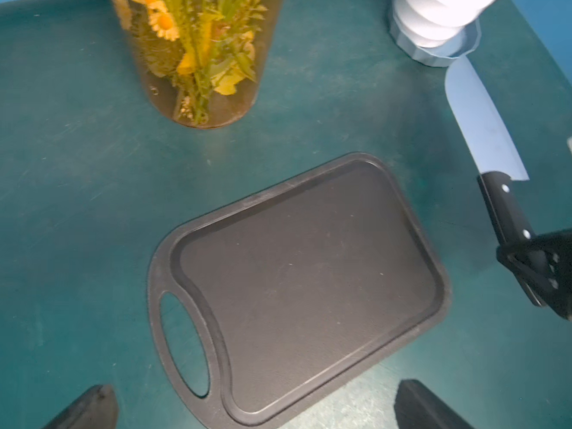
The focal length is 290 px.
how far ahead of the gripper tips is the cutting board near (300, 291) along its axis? Approximately 0.17 m
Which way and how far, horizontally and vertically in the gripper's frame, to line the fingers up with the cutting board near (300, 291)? 0.04 m right / 0.12 m down
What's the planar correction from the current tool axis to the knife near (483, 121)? 0.25 m right / 0.03 m up
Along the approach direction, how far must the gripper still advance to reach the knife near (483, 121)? Approximately 0.27 m
